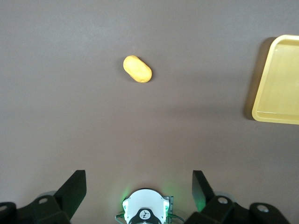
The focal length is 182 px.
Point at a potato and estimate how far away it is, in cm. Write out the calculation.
Pixel: (137, 69)
Edge pixels: (125, 57), (149, 80)
Apparent size = sqrt((149 - 125)^2 + (80 - 57)^2) = 33 px
Physical size: about 9.2 cm
Distance = focal length * physical size / apparent size = 182 * 9.2 / 33 = 50.7 cm
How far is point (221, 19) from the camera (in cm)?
50.5
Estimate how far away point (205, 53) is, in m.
0.535
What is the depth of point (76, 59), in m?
0.545
